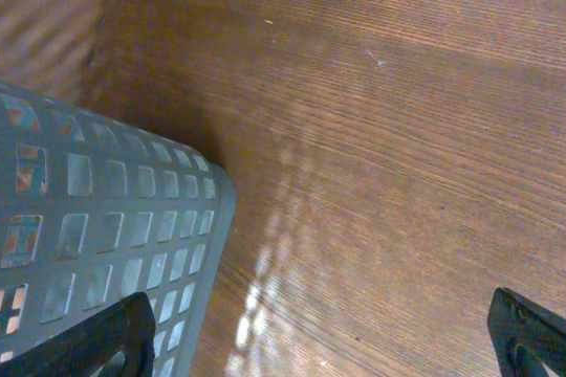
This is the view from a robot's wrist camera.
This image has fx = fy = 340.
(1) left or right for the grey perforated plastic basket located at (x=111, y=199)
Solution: Left.
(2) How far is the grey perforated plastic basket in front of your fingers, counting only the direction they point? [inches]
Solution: 4.1 inches.
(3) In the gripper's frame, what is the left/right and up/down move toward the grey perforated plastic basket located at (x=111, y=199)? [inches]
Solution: Left 4.9 inches, then down 0.8 inches.
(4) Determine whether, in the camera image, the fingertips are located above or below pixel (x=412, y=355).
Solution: Above.
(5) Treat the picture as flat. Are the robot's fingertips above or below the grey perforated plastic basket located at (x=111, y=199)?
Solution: Below.
